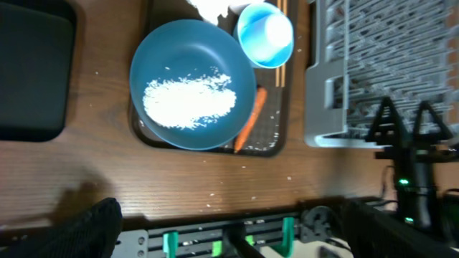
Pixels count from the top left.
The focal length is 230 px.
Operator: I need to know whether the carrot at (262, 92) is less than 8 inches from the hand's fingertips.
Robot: nope
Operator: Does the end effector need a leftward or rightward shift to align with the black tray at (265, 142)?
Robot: right
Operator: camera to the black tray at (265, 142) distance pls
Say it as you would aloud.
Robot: eighteen inches
